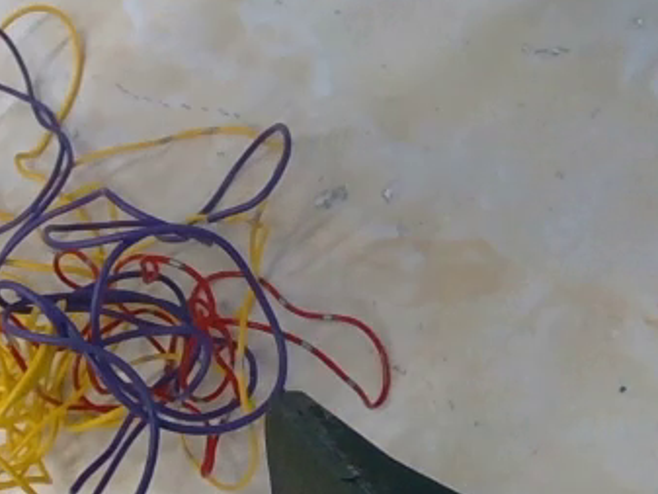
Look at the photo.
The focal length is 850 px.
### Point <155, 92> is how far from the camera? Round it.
10 inches.

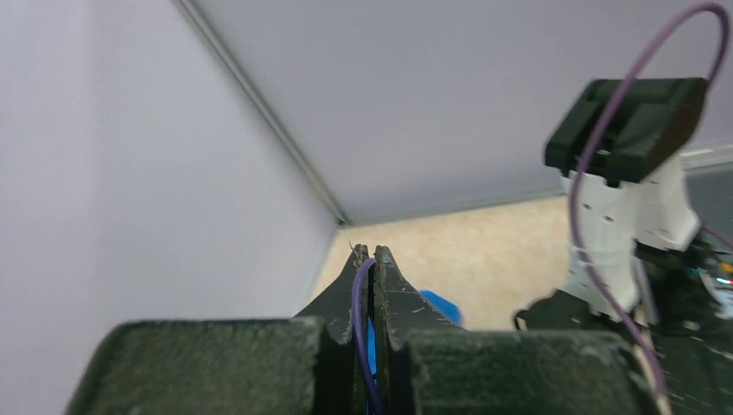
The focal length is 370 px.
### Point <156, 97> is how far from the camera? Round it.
28 inches.

